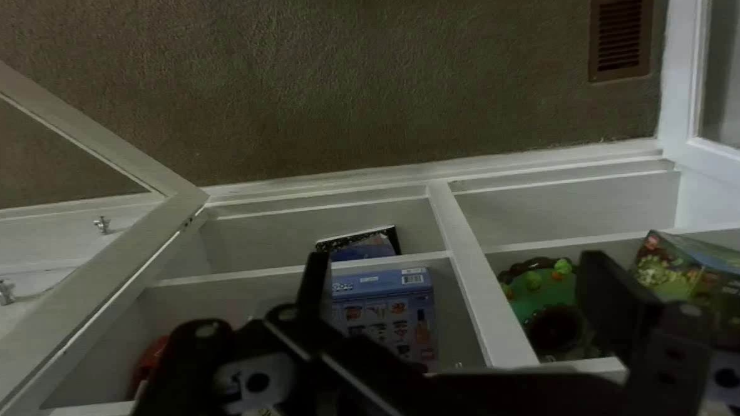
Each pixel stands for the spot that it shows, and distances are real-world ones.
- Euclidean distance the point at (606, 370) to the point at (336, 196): 26 inches
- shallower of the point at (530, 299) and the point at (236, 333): the point at (236, 333)
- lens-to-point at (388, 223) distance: 40 inches
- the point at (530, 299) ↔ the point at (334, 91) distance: 24 inches
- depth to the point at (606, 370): 18 inches
